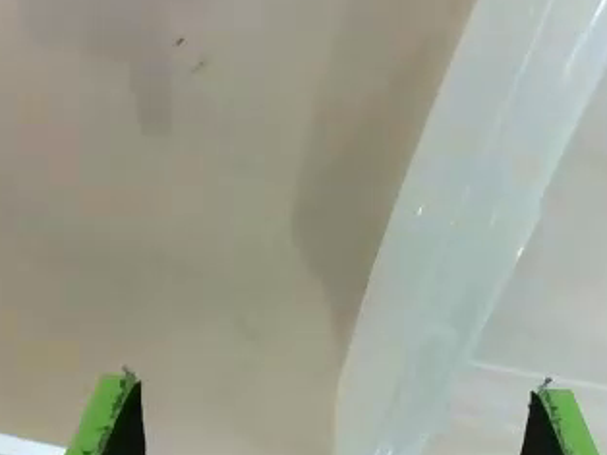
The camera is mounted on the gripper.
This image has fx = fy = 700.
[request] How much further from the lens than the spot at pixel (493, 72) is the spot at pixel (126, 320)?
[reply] 2.9 centimetres
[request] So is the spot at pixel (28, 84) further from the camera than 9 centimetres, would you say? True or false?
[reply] true
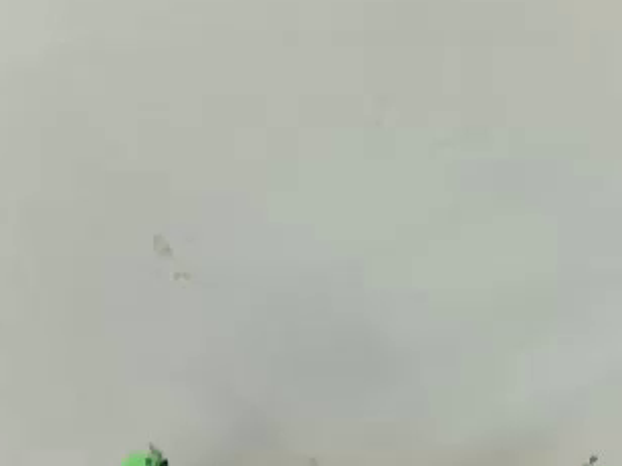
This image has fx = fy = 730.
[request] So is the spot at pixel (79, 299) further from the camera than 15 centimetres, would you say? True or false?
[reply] true
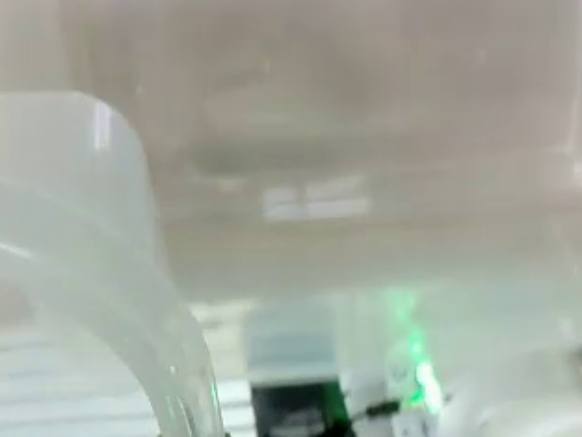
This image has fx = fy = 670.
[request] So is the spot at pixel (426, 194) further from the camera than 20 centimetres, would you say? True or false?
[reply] true
